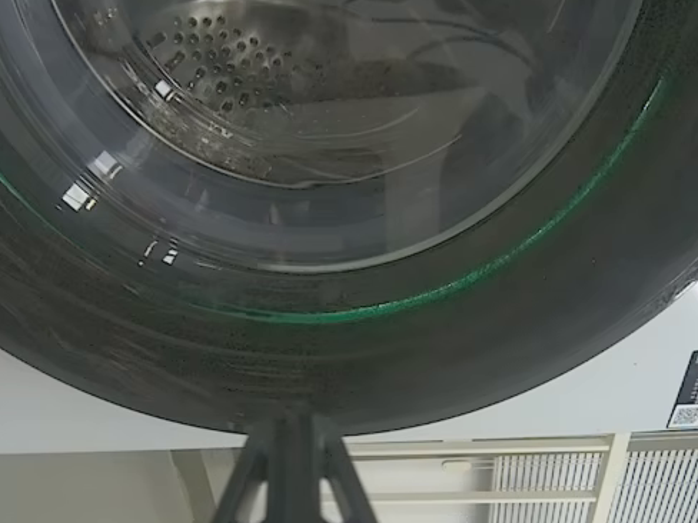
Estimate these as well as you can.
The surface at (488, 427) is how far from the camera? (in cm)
Measured from the camera, the surface at (488, 427) is 43.9 cm away.
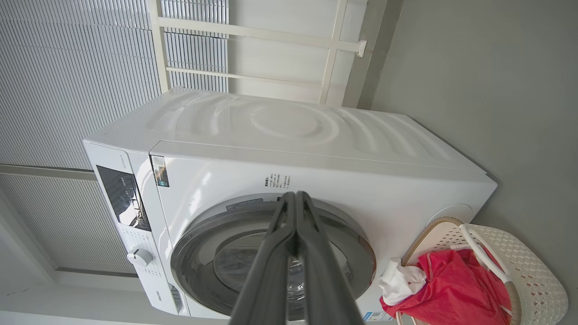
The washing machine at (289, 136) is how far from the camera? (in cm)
Measured from the camera, the washing machine at (289, 136) is 52.4 cm away.
